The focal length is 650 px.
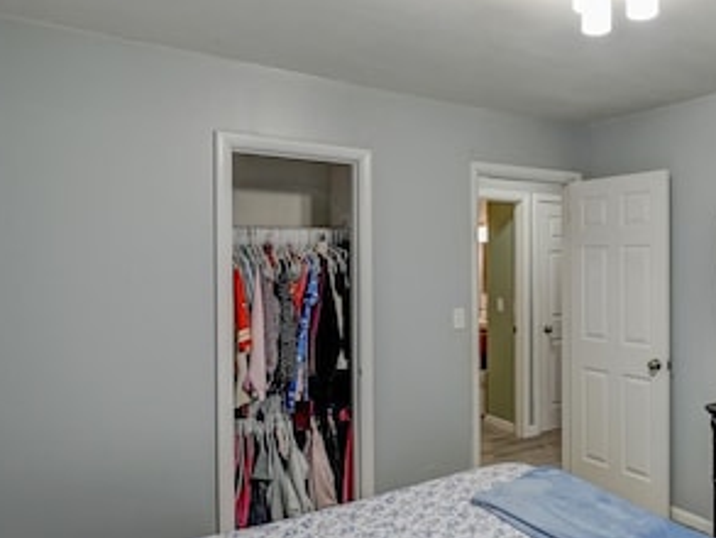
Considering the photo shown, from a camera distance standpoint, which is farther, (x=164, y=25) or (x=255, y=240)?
(x=255, y=240)

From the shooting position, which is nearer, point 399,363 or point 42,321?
point 42,321

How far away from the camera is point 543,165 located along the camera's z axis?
152 inches

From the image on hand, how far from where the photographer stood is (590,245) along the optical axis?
3764 millimetres

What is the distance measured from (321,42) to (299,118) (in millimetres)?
528

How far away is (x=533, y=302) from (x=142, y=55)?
3424 millimetres

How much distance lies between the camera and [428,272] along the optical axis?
3.52 m

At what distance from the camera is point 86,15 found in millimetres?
2662

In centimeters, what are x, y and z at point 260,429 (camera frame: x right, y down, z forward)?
(-45, 83, 357)

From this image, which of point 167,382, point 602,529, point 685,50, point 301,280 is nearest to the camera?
point 602,529

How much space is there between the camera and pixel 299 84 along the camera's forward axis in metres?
3.23

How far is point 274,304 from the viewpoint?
3.63 metres

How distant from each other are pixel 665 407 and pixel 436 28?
230 cm

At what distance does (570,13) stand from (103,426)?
2.40 m

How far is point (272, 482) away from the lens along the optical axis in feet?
11.7

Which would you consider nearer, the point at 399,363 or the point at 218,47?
the point at 218,47

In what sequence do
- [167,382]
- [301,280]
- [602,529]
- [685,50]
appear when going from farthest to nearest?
[301,280] → [167,382] → [685,50] → [602,529]

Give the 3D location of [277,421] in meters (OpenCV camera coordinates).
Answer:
(-0.37, 0.80, 3.60)

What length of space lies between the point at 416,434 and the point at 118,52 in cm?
220

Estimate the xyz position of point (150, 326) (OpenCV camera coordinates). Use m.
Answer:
(-0.80, 0.24, 2.96)

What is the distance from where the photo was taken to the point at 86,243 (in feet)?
9.41

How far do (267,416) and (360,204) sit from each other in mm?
1216

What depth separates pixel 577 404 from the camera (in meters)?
3.86
